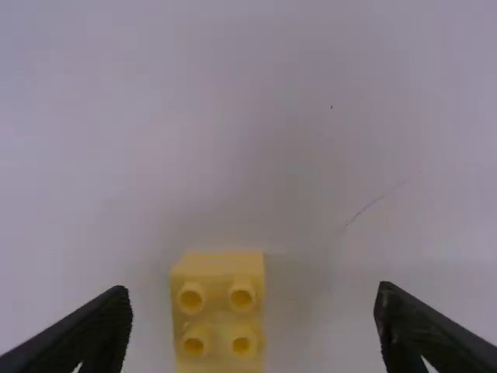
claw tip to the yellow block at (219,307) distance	10 mm.
